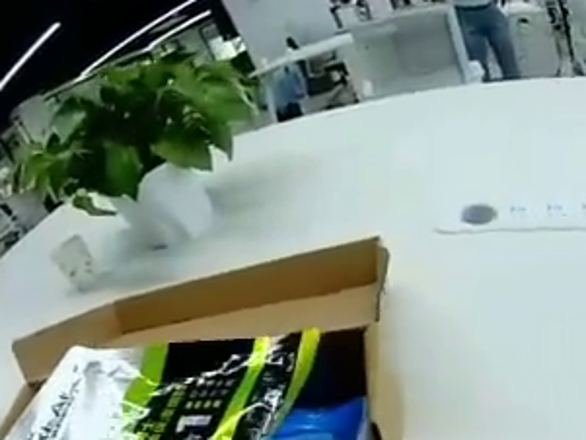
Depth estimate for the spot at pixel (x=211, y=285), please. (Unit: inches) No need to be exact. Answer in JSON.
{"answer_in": 16}

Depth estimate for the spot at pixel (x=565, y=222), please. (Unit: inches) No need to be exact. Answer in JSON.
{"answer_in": 14}

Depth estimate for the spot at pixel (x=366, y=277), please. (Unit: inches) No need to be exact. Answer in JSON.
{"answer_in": 14}

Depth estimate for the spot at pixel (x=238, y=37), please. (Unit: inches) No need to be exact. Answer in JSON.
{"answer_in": 212}

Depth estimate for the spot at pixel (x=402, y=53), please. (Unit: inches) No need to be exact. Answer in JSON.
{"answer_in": 65}

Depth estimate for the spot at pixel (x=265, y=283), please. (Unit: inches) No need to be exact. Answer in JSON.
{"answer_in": 15}

